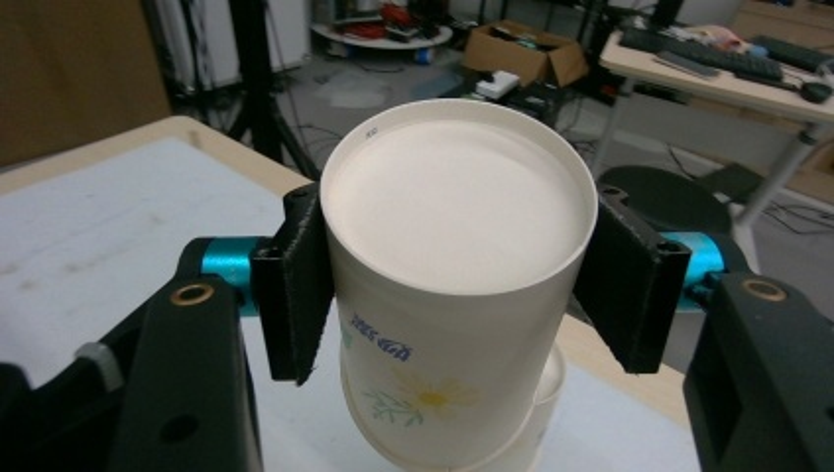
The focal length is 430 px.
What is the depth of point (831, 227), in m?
1.866
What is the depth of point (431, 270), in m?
0.083
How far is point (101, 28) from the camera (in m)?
1.563
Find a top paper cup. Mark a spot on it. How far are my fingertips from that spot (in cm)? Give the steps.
Where the fingertips would meet: pixel (450, 260), depth ≈ 11.2 cm
Top paper cup: pixel (455, 295), depth ≈ 7.6 cm
Forward = object depth − fingertip depth = 7.6 − 11.2 = -3.6 cm
Right of the fingertips ≈ -0.2 cm
Down from the fingertips ≈ 0.4 cm
Distance = √(forward² + right² + down²) = √((-3.6)² + (-0.2)² + 0.4²) = 3.6 cm
